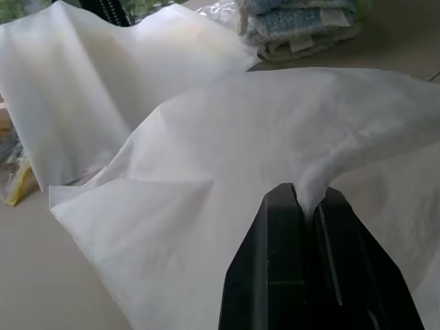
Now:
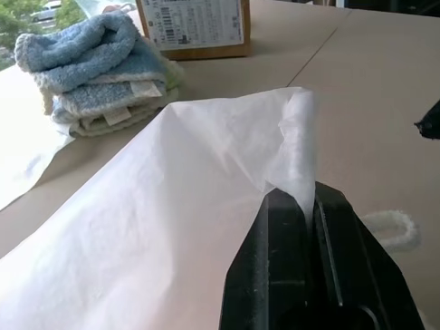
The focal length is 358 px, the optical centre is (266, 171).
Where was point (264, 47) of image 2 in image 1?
out of view
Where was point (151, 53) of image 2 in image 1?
out of view
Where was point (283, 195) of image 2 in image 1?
on the gripper
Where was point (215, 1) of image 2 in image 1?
out of view
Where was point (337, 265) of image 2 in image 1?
on the gripper
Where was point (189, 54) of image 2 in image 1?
out of view
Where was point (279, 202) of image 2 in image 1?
on the gripper
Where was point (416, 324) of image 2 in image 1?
on the gripper
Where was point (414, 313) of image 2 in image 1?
on the gripper
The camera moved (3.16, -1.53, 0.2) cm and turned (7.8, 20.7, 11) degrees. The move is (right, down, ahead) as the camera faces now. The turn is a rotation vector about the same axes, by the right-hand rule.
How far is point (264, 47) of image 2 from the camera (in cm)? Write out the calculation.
Match in image 1: out of view, so can't triangulate
Estimated depth ≈ 48.6 cm
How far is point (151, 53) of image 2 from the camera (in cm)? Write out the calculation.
Match in image 1: out of view, so can't triangulate
Estimated depth ≈ 34.3 cm
